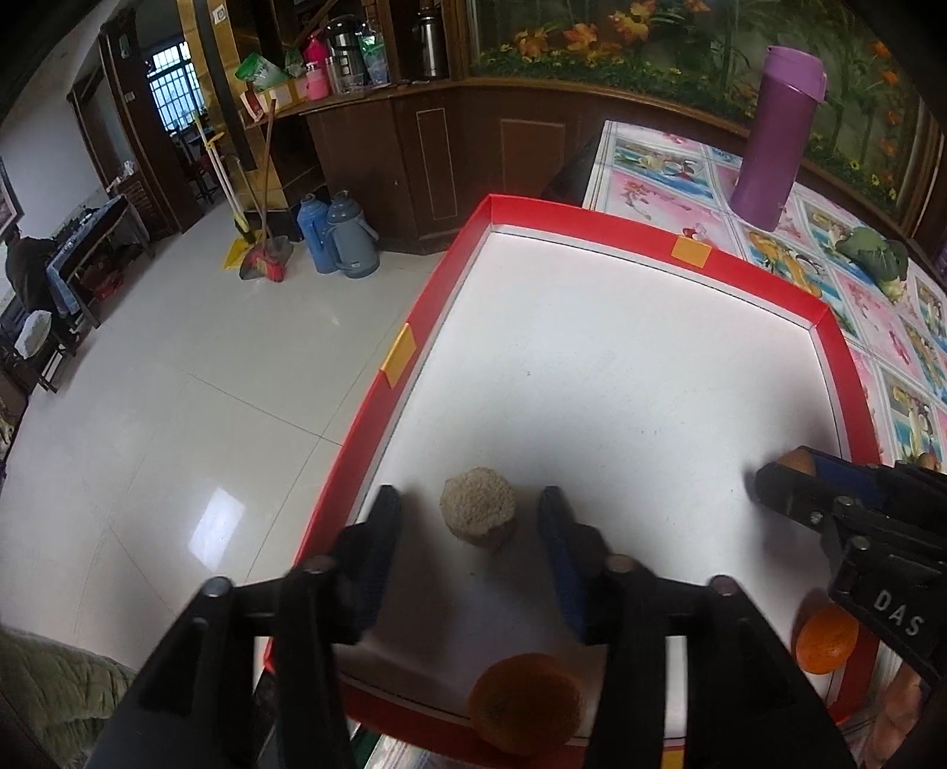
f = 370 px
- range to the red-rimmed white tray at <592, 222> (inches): 8
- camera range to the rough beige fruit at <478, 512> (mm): 111
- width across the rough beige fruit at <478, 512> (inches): 1
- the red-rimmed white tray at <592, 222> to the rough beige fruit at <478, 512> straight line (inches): 7
